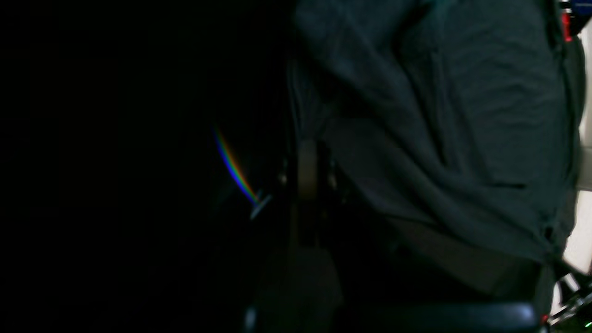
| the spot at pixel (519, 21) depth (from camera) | 30 centimeters |
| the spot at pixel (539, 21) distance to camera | 33 centimeters |
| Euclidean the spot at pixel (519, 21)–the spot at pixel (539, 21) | 7 centimeters |
